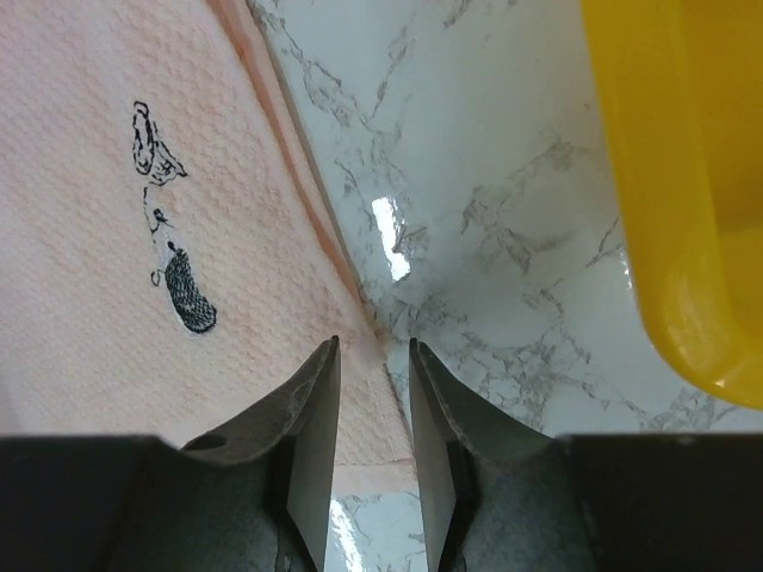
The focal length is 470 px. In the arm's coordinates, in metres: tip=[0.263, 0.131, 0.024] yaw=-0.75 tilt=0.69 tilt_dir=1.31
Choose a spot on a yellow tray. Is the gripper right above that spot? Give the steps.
Yellow tray: at (676, 62)
Spot straight below the gripper: (388, 337)
Gap right in the image ≈ 0.065 m
Gap up in the image ≈ 0.071 m
Image right, in the arm's axes = (cos(yaw), sin(yaw)) = (cos(-0.75), sin(-0.75)) = (0.732, -0.682)
Image up, in the arm's axes = (-sin(yaw), cos(yaw)) = (0.682, 0.732)
Move = gap right × image right + gap up × image up = 0.065 × (0.732, -0.682) + 0.071 × (0.682, 0.732) = (0.096, 0.008) m
Goal = tip + move = (0.263, 0.131) + (0.096, 0.008) = (0.359, 0.139) m
Distance to move = √(0.096² + 0.008²) = 0.096 m
Lined up (within 0.02 m)? 0.096 ≥ 0.02, so no
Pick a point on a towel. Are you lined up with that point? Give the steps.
Towel: at (175, 274)
Spot straight below the gripper: (388, 337)
Gap right in the image ≈ -0.090 m
Gap up in the image ≈ 0.015 m
Image right, in the arm's axes = (cos(yaw), sin(yaw)) = (cos(-0.75), sin(-0.75)) = (0.732, -0.682)
Image up, in the arm's axes = (-sin(yaw), cos(yaw)) = (0.682, 0.732)
Move = gap right × image right + gap up × image up = -0.090 × (0.732, -0.682) + 0.015 × (0.682, 0.732) = (-0.056, 0.072) m
Goal = tip + move = (0.263, 0.131) + (-0.056, 0.072) = (0.207, 0.203) m
Distance to move = √((-0.056)² + 0.072²) = 0.091 m
Lined up (within 0.02 m)? 0.091 ≥ 0.02, so no
